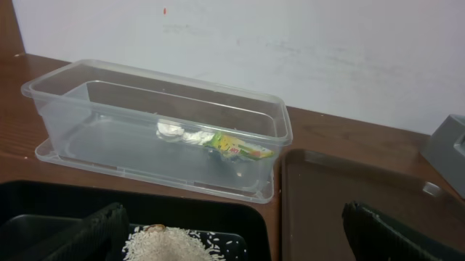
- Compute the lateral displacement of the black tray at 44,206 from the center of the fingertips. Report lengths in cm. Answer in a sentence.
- Relative to the jaws, the side-to-side position of the black tray at 44,206 is 19.7cm to the left.
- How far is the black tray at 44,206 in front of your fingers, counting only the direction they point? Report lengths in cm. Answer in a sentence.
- Depth-wise, along the approach, the black tray at 44,206 lies in front of the fingers by 11.2cm.
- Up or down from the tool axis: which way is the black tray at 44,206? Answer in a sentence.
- In the gripper frame, the vertical direction toward the black tray at 44,206 is down.
